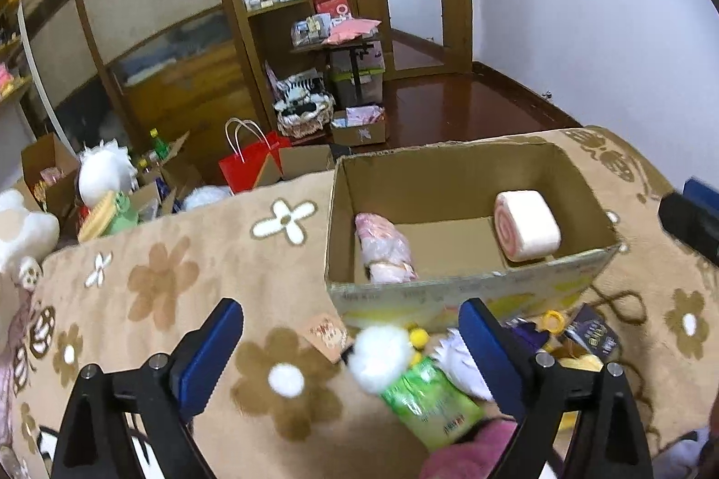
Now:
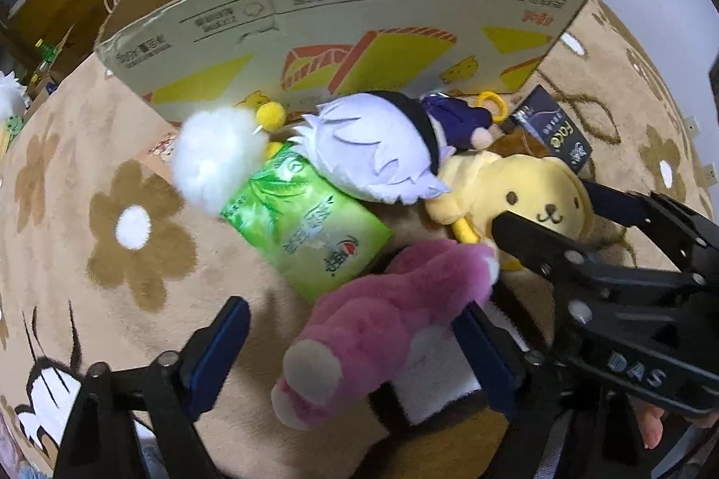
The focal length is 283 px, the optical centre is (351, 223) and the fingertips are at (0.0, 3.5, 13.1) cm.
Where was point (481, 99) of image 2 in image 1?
[546, 318]
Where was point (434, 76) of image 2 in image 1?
[518, 310]
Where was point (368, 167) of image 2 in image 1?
[478, 380]
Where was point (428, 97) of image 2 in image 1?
[512, 325]
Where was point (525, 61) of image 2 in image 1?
[577, 291]
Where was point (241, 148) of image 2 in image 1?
[402, 359]
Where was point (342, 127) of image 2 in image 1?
[466, 356]
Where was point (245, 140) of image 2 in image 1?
[404, 353]
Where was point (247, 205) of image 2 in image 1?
[400, 392]
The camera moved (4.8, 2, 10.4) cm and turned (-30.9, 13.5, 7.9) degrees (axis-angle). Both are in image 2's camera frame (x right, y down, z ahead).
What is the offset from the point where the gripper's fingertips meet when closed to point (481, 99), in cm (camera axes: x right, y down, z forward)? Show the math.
In image 1: (546, 318)
Lens distortion: too large to triangulate
Depth by eye: about 17.0 cm
Right of the camera: about 9.1 cm
Down from the camera: about -8.7 cm
From the fingertips = (right, down, depth) - fingertips = (9.1, -8.7, 17.0) - (0.0, 3.5, 13.1) = (9.1, -12.2, 3.9) cm
If I closed now, would that point be between the fingertips? no
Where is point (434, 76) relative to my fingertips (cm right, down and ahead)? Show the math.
In image 1: (518, 310)
Lens distortion: too large to triangulate
Depth by eye: about 14.7 cm
Right of the camera: about 4.9 cm
Down from the camera: about -8.8 cm
From the fingertips = (right, down, depth) - fingertips = (4.9, -8.8, 14.7) - (0.0, 3.5, 13.1) = (4.9, -12.3, 1.6) cm
If I closed now, would that point be between the fingertips? no
